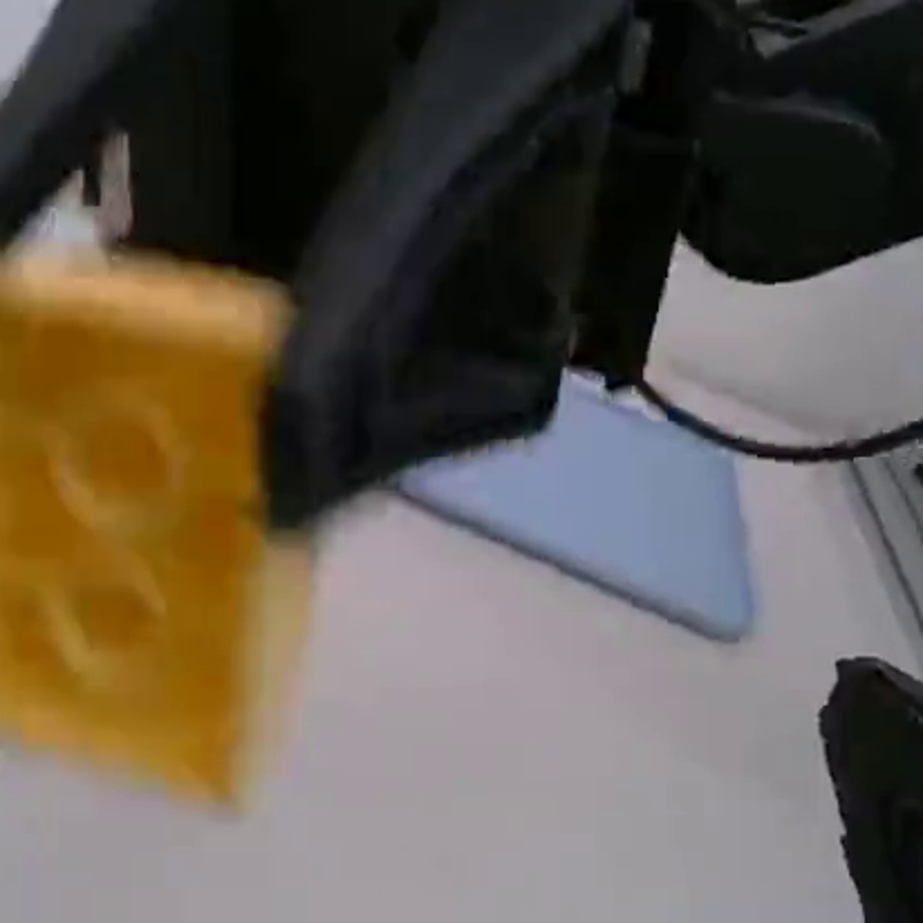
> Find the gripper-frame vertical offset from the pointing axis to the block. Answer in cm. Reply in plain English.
Just 3.1cm up.
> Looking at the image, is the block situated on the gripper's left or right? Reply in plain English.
Left, I think.
